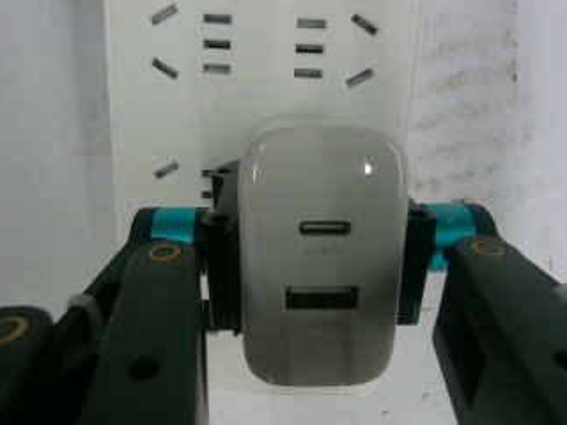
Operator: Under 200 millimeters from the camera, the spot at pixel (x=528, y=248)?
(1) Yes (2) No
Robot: (1) Yes
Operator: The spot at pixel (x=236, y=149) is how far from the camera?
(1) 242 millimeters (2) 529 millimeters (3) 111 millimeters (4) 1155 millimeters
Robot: (3) 111 millimeters
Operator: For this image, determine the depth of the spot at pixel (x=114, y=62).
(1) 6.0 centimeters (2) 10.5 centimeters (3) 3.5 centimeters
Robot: (2) 10.5 centimeters
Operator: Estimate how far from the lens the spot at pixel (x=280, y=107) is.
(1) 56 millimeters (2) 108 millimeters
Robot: (2) 108 millimeters
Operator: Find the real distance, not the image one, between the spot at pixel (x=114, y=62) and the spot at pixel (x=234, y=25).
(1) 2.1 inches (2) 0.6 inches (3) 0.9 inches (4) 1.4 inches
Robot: (4) 1.4 inches
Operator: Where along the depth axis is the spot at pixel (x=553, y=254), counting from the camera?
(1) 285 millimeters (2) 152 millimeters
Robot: (2) 152 millimeters
